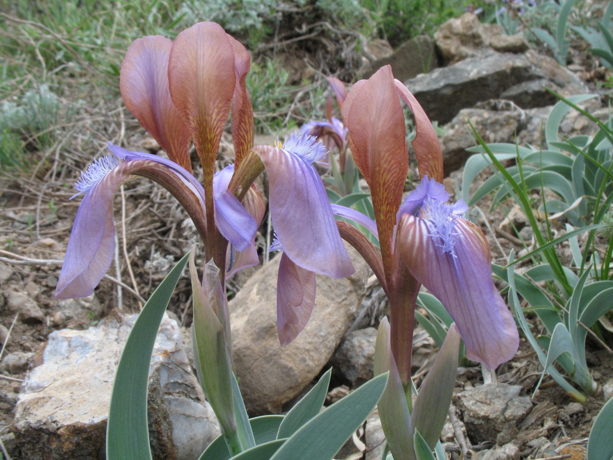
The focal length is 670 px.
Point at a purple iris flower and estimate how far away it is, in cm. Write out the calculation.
Location: (301, 229)
Edge pixels: (294, 133), (294, 337)
Size in pixels = 337 − 133 = 204 px
Actual size ≈ 5.3 cm
Depth = focal length × actual size / size in pixels = 670 × 5.3 / 204 = 17.4 cm
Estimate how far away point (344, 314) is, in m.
0.322
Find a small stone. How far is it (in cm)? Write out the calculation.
Location: (491, 410)
Edge pixels: (463, 418), (529, 397)
Size in pixels = √((529 − 463)² + (418 − 397)²) = 69 px
Actual size ≈ 2.6 cm
Depth = focal length × actual size / size in pixels = 670 × 2.6 / 69 = 25.2 cm
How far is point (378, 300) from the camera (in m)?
0.348
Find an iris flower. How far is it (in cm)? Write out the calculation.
Location: (422, 227)
Edge pixels: (361, 80), (491, 367)
Size in pixels = √((491 − 361)² + (367 − 80)²) = 315 px
Actual size ≈ 8.3 cm
Depth = focal length × actual size / size in pixels = 670 × 8.3 / 315 = 17.7 cm
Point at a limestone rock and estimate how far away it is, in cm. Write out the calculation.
Location: (493, 83)
Edge pixels: (410, 91), (576, 76)
Size in pixels = √((576 − 410)² + (91 − 76)²) = 167 px
Actual size ≈ 13.6 cm
Depth = focal length × actual size / size in pixels = 670 × 13.6 / 167 = 54.6 cm
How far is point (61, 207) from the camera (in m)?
0.457
